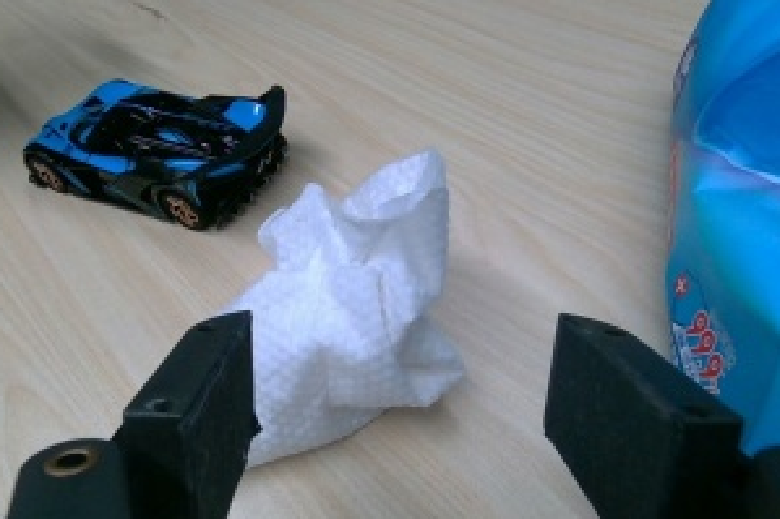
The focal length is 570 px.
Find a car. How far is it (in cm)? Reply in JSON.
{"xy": [168, 155], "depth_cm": 24.7}
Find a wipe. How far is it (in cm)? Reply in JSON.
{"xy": [356, 355], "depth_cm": 15.4}
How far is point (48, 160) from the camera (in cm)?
27.1
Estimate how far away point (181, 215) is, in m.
0.251
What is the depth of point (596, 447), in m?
0.085
